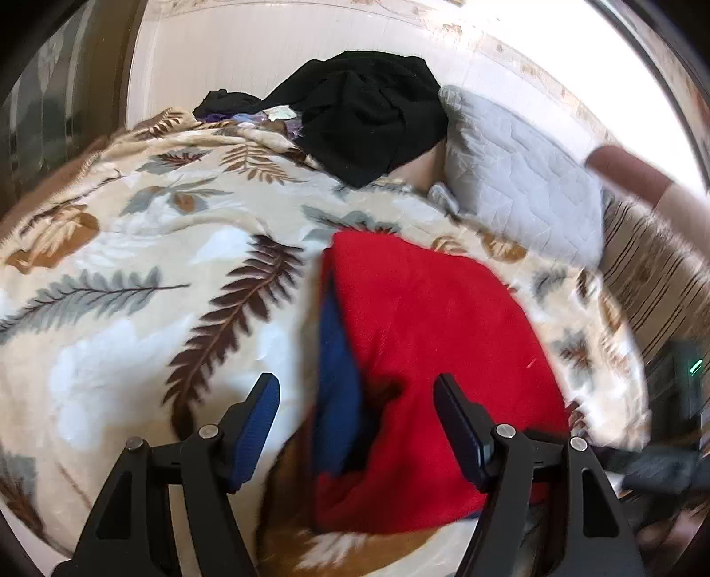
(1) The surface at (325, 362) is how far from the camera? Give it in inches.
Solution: about 6.2 inches
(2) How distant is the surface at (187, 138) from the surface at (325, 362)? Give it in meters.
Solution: about 0.544 meters
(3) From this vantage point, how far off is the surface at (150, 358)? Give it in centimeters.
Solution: about 14.0 centimeters
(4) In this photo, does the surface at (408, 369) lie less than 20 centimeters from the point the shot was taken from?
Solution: yes
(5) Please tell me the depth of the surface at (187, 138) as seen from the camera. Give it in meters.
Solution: about 0.395 meters
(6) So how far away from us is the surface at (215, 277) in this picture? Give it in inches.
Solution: about 7.9 inches
